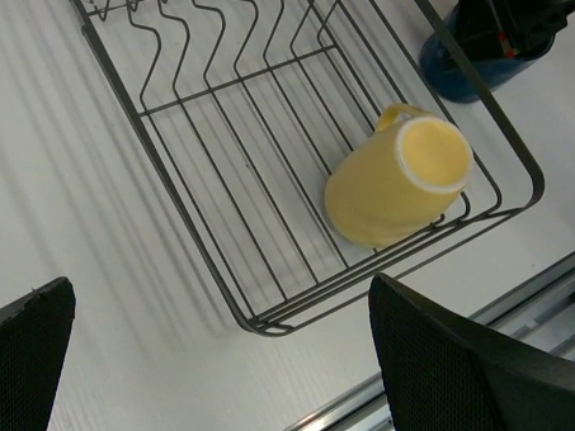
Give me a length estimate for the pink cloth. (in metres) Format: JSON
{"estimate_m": null}
What does the cream mug measure across, in metres? Format: JSON
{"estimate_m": 0.077}
Do you have the blue mug in sight? Format: JSON
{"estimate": true}
Locate the rack and estimate the distance from the camera (metres). Format: JSON
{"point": [142, 110], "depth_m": 0.437}
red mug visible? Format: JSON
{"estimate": false}
